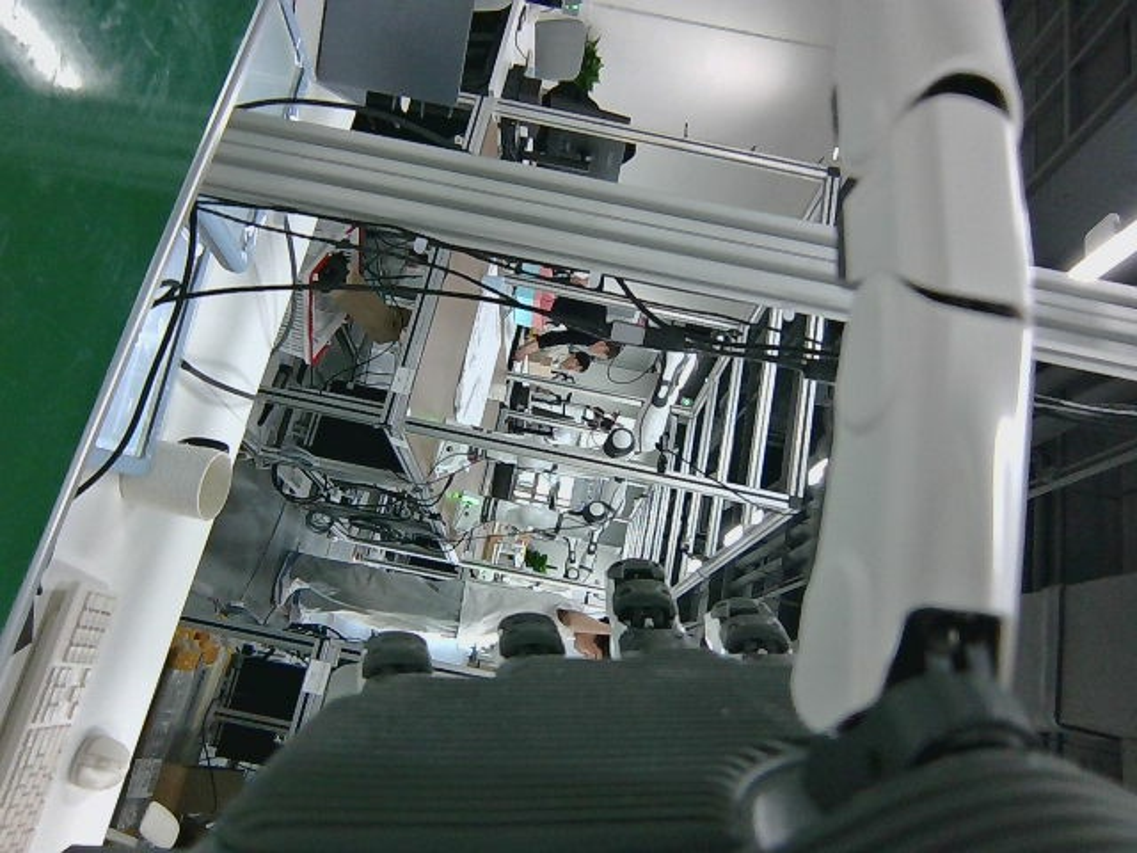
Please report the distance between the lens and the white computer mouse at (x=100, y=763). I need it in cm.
97.9
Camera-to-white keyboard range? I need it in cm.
82.9
